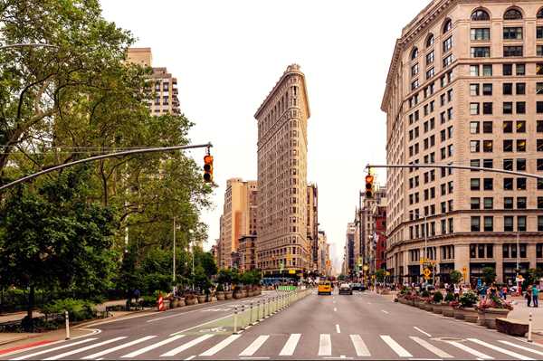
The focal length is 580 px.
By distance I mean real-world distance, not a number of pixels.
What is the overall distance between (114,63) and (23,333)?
15919 mm

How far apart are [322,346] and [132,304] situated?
31.7 meters

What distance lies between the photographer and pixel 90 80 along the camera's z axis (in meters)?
33.8

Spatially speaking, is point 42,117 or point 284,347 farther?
point 42,117

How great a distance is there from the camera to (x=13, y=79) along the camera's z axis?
1272 inches

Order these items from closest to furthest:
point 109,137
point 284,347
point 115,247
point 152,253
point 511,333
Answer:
point 284,347, point 511,333, point 109,137, point 115,247, point 152,253

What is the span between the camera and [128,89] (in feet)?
122

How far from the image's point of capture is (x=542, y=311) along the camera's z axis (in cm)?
4359

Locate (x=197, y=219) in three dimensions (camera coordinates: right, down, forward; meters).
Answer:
(-7.87, 4.15, 61.44)

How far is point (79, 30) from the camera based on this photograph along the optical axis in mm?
31969

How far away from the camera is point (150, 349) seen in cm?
1998

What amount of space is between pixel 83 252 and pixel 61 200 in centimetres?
309

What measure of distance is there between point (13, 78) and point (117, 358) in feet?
68.3

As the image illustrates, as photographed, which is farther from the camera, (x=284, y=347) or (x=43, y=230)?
(x=43, y=230)

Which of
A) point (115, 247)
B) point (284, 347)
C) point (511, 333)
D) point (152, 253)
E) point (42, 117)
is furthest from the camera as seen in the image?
point (152, 253)

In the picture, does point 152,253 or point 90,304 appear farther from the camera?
point 152,253

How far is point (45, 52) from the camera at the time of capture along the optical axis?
31906mm

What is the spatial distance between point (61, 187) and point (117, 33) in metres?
10.1

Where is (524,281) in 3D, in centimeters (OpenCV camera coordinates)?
(3212, 1287, 7312)

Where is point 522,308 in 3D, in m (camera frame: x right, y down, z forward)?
(21.01, 10.75, 48.19)

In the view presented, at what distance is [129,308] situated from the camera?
46531mm

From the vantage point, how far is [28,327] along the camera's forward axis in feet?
90.6

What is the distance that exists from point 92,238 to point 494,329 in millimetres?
21056
